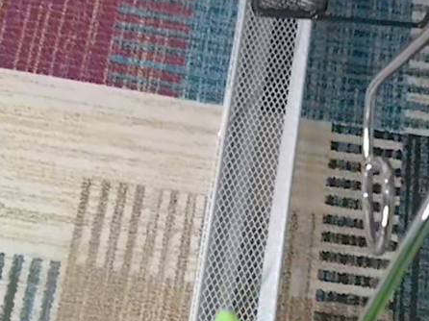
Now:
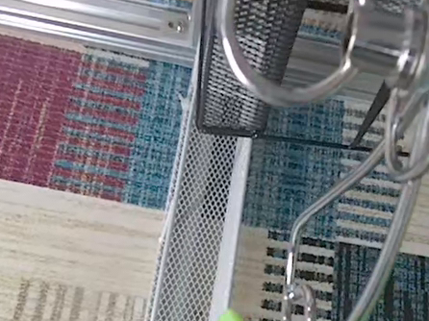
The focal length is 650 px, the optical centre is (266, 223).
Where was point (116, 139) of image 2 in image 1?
[172, 32]
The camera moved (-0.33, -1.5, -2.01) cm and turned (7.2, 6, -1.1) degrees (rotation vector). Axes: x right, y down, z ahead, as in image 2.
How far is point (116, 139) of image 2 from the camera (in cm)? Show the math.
In image 1: (172, 32)
Lens distortion: small, but non-square pixels can throw off triangulation
Estimated depth ≈ 57.3 cm
